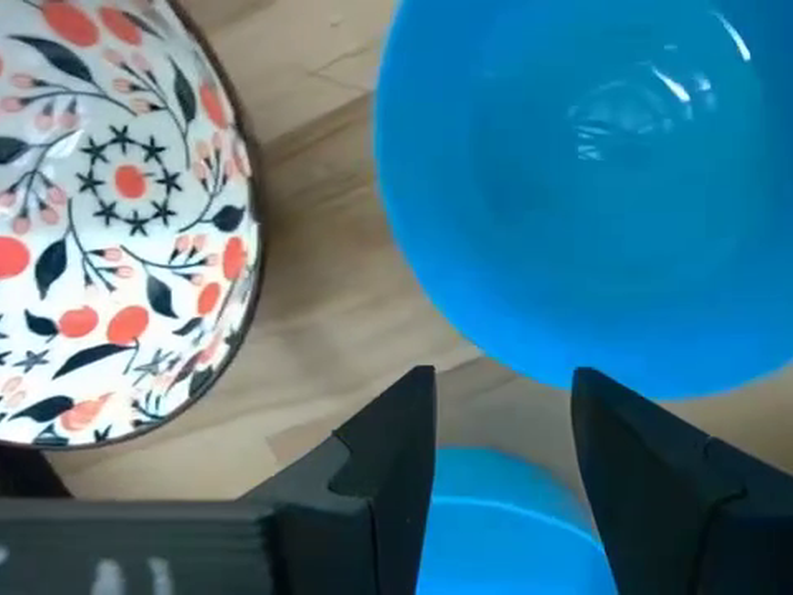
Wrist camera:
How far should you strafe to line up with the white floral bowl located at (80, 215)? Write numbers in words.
one hundred twenty-six millimetres left
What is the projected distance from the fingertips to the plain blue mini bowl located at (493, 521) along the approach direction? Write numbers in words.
fifty-seven millimetres
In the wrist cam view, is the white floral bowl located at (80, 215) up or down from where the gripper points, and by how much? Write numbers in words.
twenty-five millimetres up
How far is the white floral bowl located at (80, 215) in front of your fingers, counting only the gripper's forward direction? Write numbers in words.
sixty-three millimetres
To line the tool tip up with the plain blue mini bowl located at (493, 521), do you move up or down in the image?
down
